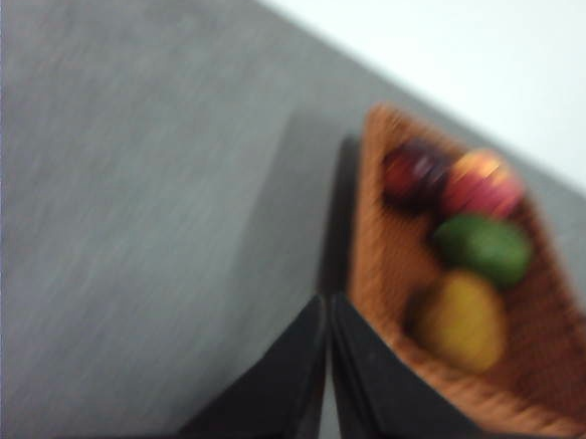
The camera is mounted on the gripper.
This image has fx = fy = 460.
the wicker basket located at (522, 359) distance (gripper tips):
28 cm
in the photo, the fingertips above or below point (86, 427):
above
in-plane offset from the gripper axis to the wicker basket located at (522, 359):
right by 14 cm, down by 16 cm
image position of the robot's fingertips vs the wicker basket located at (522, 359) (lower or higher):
higher
